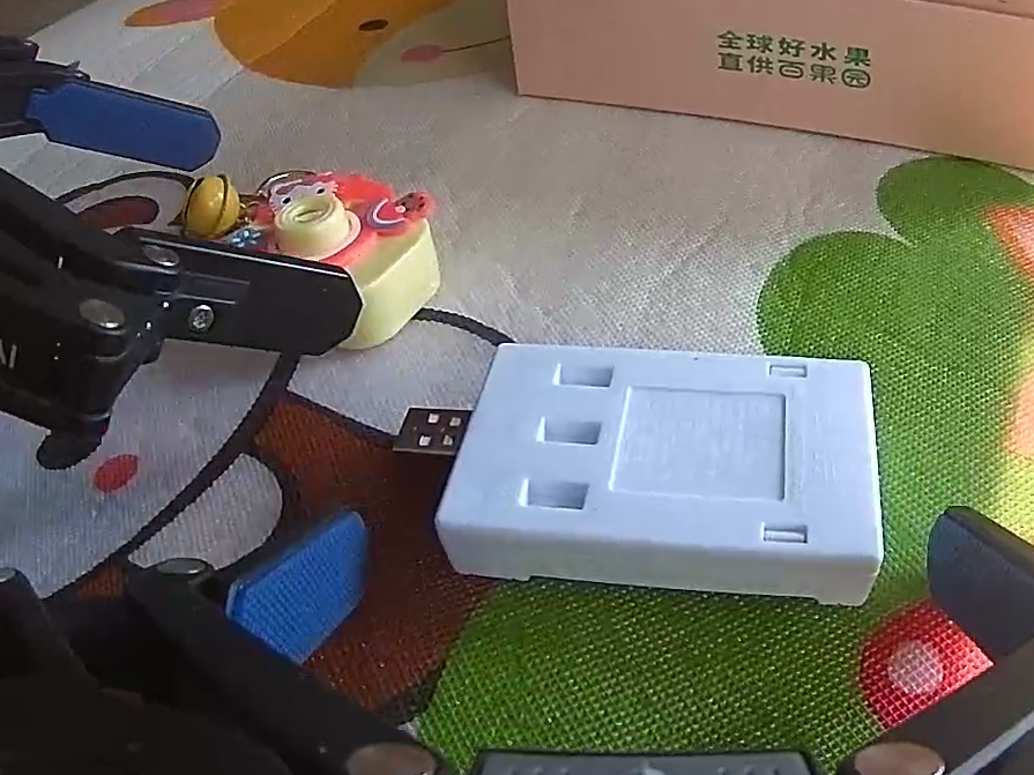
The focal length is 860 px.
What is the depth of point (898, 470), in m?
0.17
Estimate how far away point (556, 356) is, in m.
0.17
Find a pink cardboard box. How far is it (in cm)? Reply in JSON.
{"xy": [822, 31], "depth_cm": 24.9}
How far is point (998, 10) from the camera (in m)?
0.23
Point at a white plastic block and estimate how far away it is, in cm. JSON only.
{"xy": [604, 464], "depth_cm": 15.1}
